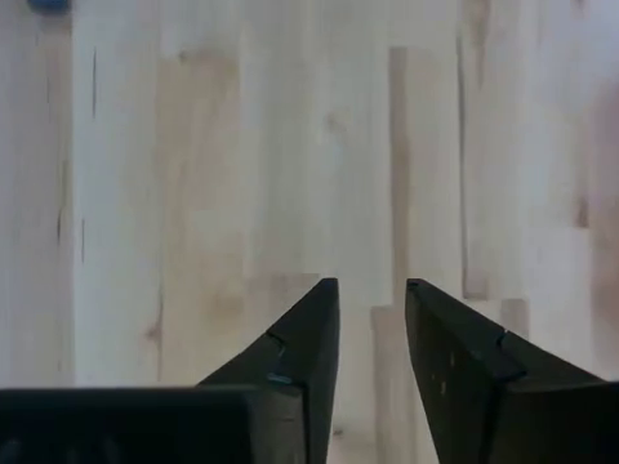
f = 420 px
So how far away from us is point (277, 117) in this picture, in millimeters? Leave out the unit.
244
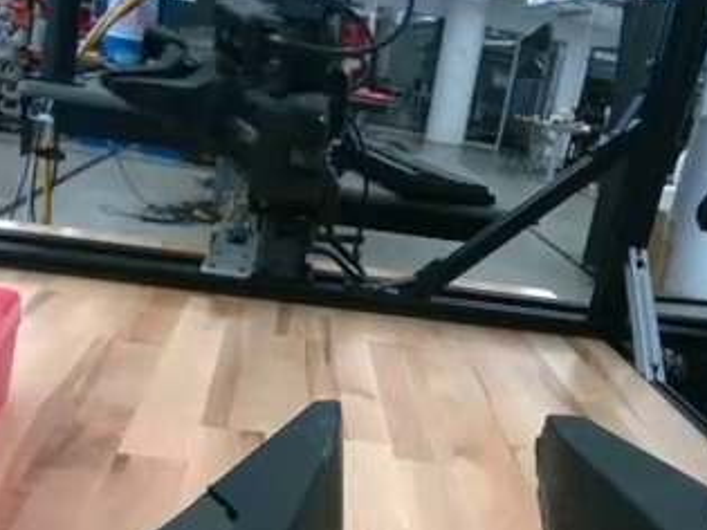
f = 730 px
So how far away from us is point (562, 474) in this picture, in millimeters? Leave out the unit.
92
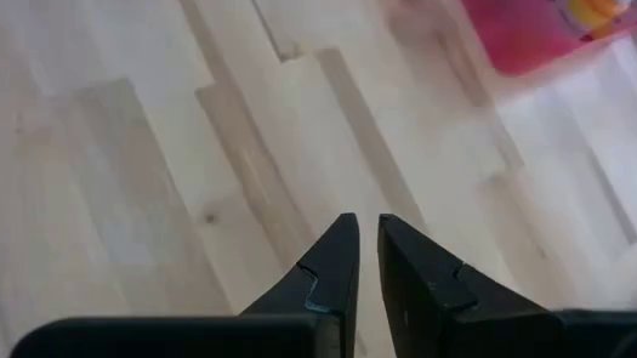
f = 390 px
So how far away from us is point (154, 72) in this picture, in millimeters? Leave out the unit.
232
